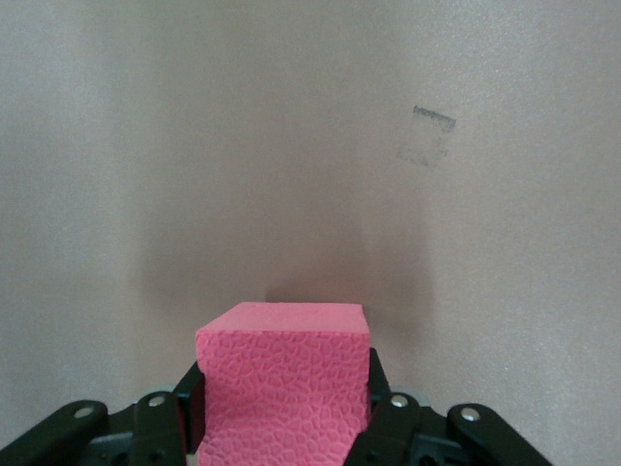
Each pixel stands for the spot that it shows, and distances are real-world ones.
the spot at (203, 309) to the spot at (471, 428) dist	6 inches
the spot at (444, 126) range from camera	7 inches
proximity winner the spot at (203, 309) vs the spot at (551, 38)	the spot at (551, 38)
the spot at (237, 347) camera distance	5 inches
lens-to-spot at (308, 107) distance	7 inches
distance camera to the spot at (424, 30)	7 inches
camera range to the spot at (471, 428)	4 inches
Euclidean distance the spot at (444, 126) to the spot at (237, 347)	5 inches
